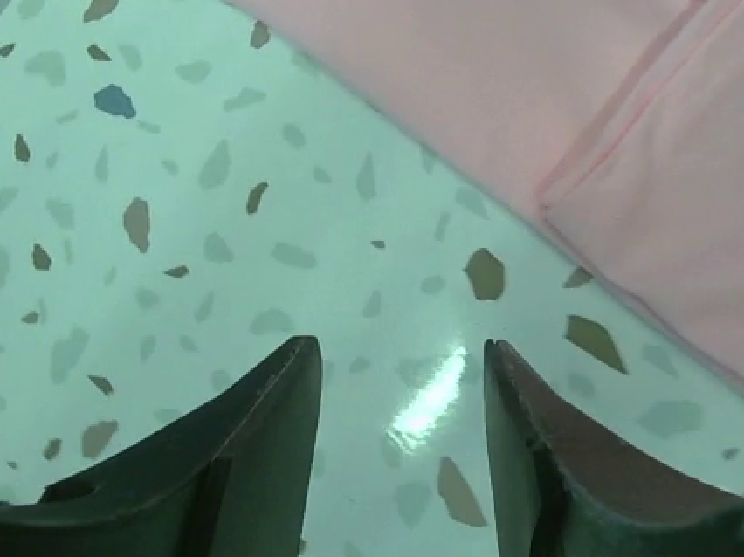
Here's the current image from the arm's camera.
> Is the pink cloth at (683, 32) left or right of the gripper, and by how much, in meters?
0.095 m to the right
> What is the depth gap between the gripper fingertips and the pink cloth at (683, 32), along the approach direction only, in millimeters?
130 mm
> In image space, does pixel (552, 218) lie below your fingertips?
no
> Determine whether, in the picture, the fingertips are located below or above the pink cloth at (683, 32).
below
